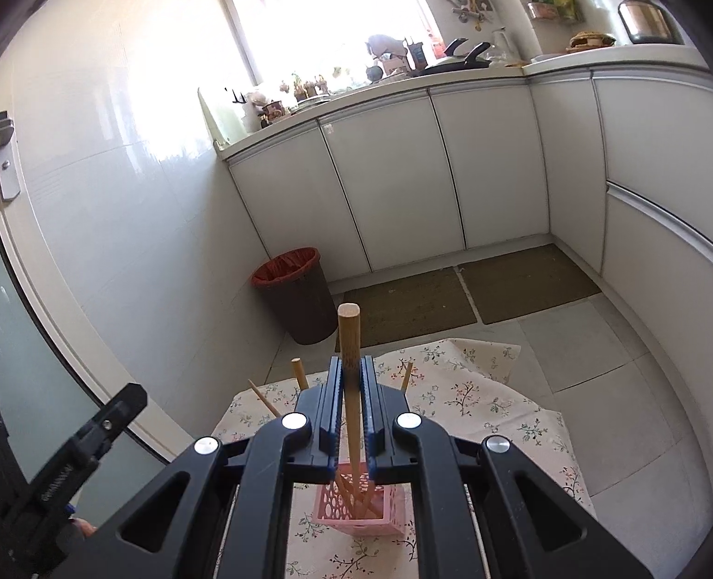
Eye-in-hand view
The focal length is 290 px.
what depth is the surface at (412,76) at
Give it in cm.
105.3 cm
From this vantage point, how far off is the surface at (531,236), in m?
1.041 m
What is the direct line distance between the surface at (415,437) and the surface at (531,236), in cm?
124.3 cm
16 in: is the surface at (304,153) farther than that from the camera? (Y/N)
Y
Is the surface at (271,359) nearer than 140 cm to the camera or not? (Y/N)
Y
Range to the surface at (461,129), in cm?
84.3 cm
